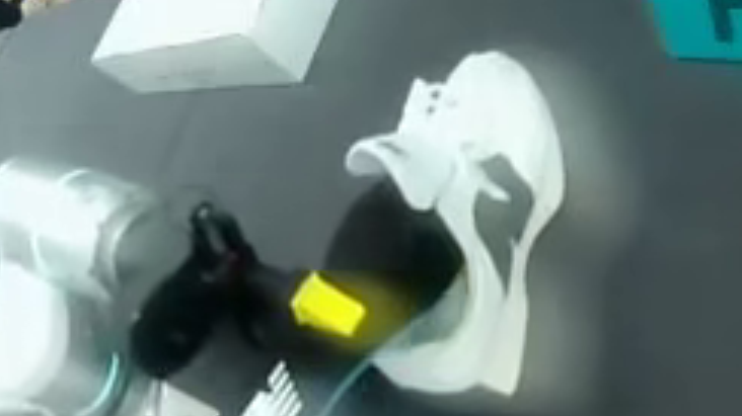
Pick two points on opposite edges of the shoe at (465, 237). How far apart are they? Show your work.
Real size ~ 23.6 cm
Edges: (444, 82), (486, 386)
Size in the image = sqrt((486 - 444)**2 + (386 - 82)**2) = 307 px
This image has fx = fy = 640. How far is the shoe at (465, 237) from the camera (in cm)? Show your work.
Depth = focal length * real size / size in the image = 640 * 23.6 / 307 = 49.2 cm
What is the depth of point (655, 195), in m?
0.459
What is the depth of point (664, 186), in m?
0.456
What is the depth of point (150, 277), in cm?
39.9
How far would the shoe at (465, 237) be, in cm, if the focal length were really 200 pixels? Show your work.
Depth = focal length * real size / size in the image = 200 * 23.6 / 307 = 15.4 cm
